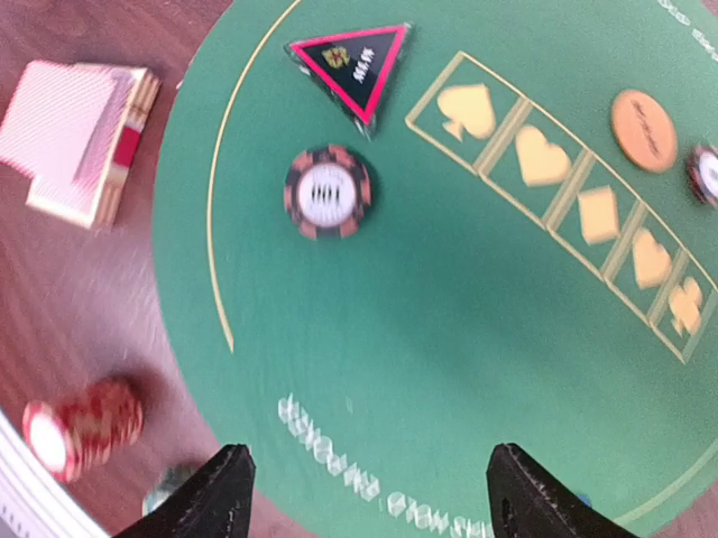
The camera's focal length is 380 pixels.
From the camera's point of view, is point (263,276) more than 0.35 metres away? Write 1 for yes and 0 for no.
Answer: 0
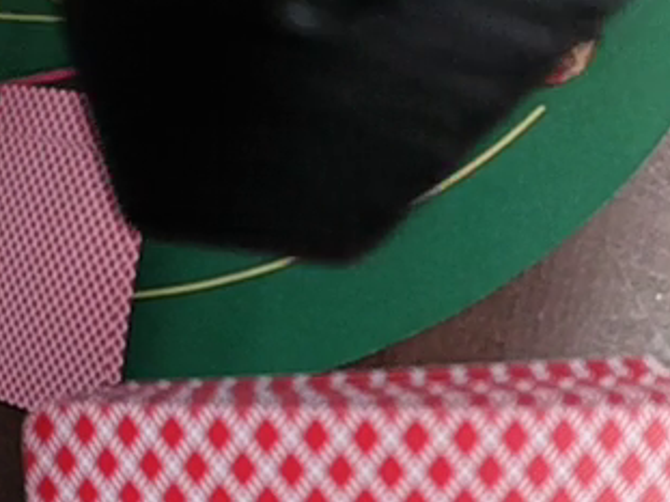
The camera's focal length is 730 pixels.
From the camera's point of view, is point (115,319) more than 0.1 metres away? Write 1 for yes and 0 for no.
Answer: 1
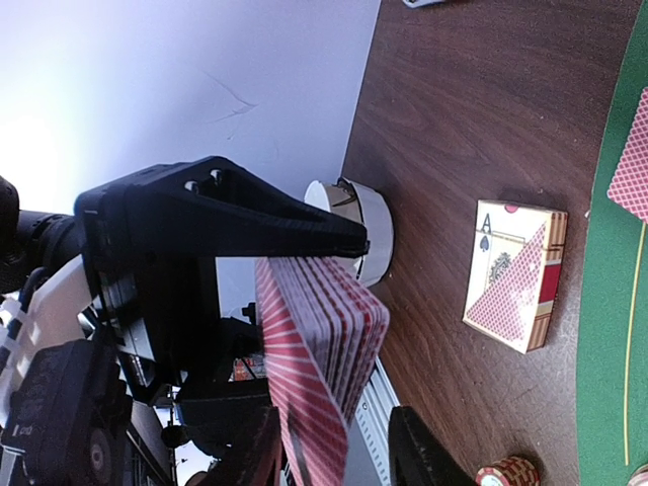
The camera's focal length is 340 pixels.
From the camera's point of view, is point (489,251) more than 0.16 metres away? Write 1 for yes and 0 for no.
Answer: 1
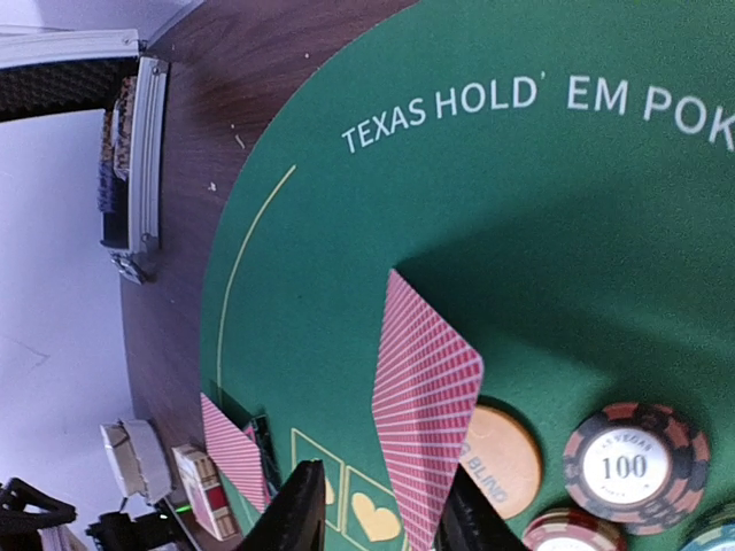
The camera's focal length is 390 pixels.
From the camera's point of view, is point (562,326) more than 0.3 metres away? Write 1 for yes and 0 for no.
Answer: 0
